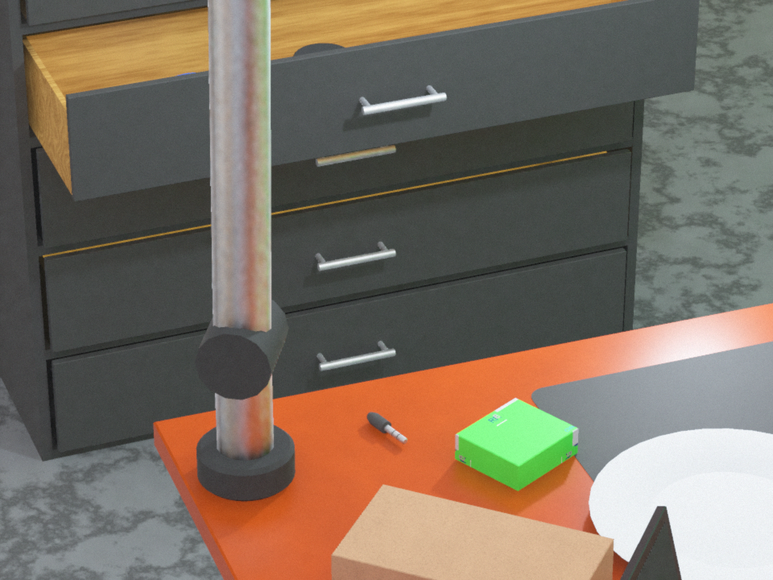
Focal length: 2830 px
**How far into the scene is the box at (x=516, y=444), counting from the camera in meters?**
2.63 m

**How far into the scene is the plug at (x=384, y=426), counting from the camera in meters?**
2.70 m

**How far into the scene is the surface at (x=52, y=403), counting from the camera in meters?**
3.96 m

**How far into the scene is the surface at (x=49, y=72), counting from the camera in meters?**
3.74 m

